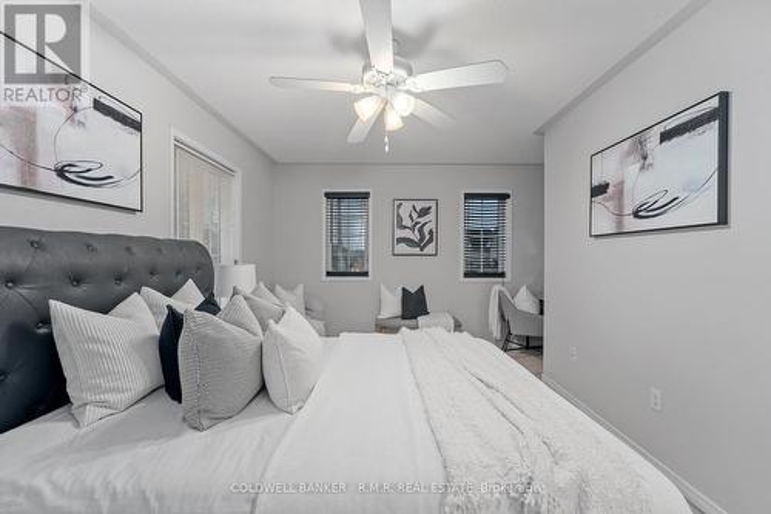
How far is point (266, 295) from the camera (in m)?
2.190
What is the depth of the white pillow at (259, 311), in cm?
172.0
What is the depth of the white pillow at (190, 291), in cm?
190.4
